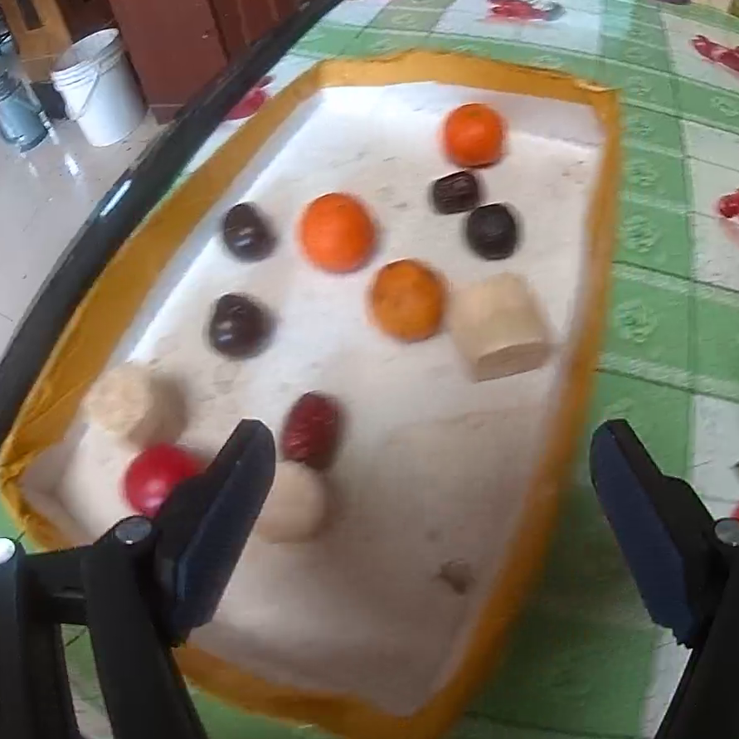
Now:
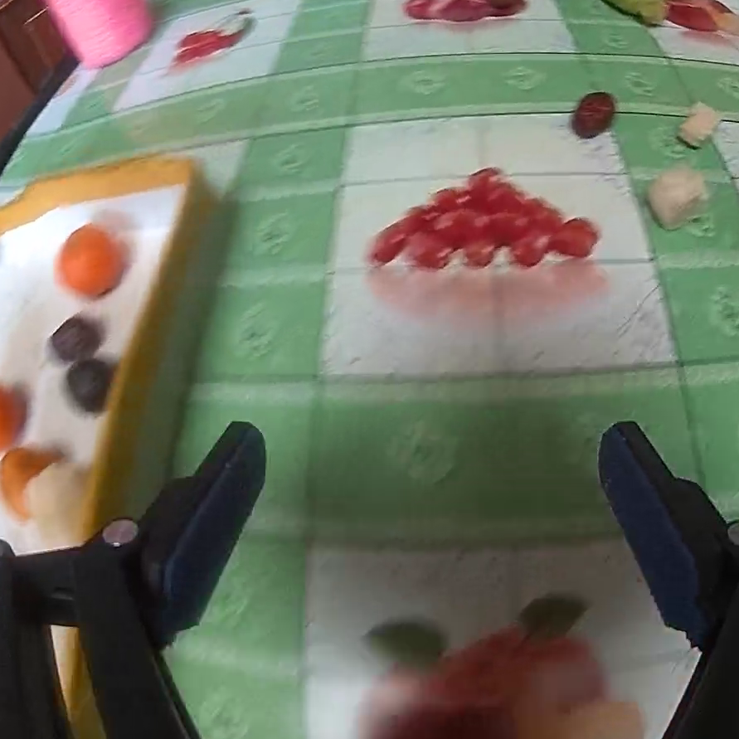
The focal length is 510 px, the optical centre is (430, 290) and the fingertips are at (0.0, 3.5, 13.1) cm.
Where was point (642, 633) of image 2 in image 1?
out of view
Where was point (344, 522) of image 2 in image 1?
[715, 380]
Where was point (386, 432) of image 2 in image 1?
out of view
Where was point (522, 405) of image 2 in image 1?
out of view
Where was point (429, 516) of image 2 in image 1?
out of view
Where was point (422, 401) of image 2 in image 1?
out of view
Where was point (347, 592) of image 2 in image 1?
[719, 431]
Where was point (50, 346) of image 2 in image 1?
[424, 191]
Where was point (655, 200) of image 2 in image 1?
out of view
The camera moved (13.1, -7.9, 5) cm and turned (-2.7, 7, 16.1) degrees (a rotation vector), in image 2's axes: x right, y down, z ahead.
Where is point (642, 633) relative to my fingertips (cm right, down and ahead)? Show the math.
In image 1: out of view, so can't triangulate
Estimated depth ≈ 12.4 cm
Right of the camera ≈ 6.7 cm
Down from the camera ≈ 10.8 cm
From the fingertips = (right, down, depth) − fingertips = (6.7, 10.8, 12.4) − (0.0, 3.5, 13.1) = (6.7, 7.3, -0.7) cm
Is that point where the fingertips would close? no
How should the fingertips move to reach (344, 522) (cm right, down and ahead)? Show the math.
In image 1: (715, 380)
Lens distortion: too large to triangulate
Estimated depth ≈ 15.4 cm
Right of the camera ≈ -2.8 cm
Down from the camera ≈ 7.6 cm
From the fingertips = (right, down, depth) − fingertips = (-2.8, 7.6, 15.4) − (0.0, 3.5, 13.1) = (-2.8, 4.1, 2.3) cm
Is that point where the fingertips would close? no
